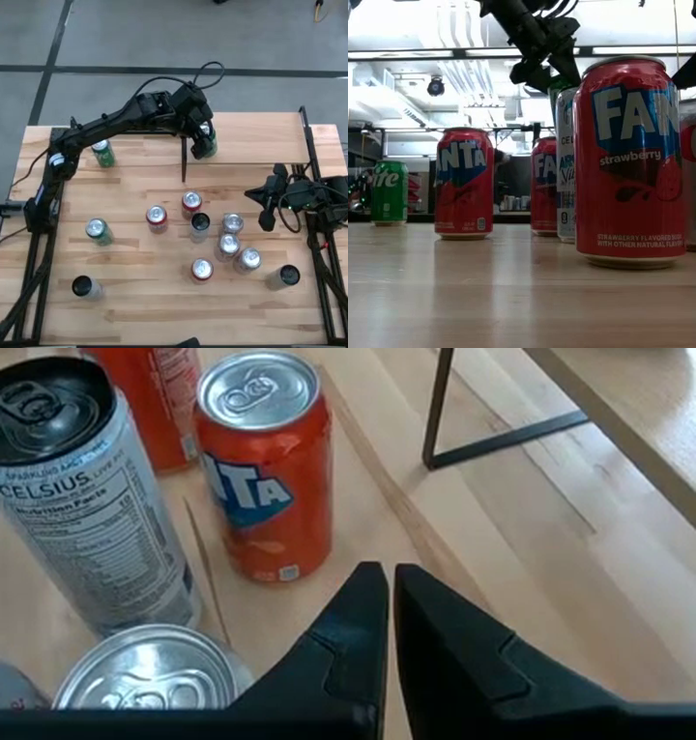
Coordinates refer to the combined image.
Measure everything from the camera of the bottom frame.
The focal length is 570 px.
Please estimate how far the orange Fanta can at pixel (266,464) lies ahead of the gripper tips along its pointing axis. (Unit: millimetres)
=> Around 141 mm.
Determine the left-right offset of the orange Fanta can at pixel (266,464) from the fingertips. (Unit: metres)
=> Left 0.046 m.
